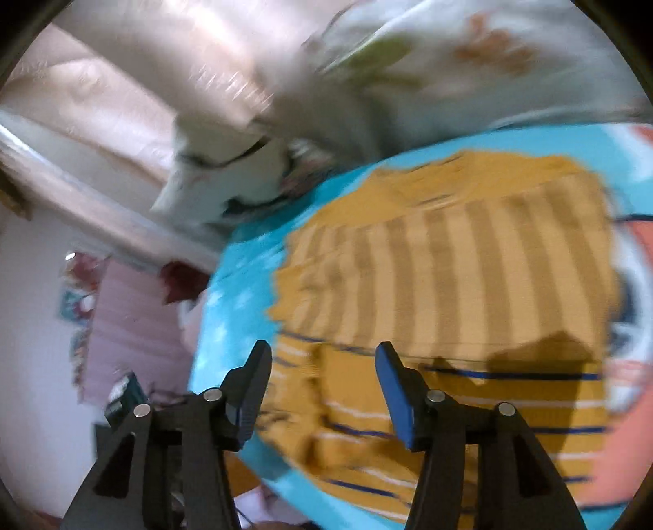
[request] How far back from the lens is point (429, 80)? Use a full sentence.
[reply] The estimated depth of point (429, 80) from the camera is 19.2 cm.
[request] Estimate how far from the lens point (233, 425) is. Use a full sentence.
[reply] Point (233, 425) sits 6.8 cm from the camera.
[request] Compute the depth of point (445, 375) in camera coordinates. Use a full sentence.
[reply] Relative to the camera, point (445, 375) sits at a depth of 16.0 cm.
